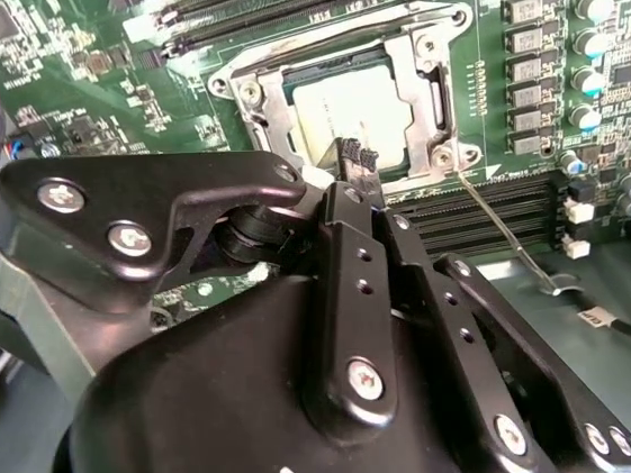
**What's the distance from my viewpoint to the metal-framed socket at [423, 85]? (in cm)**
17.4

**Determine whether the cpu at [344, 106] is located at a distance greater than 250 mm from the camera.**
no

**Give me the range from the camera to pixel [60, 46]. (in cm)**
17.8

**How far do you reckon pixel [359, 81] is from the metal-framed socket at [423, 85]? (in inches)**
1.0

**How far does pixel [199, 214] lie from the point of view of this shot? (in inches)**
3.8

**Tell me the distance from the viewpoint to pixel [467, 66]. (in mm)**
175

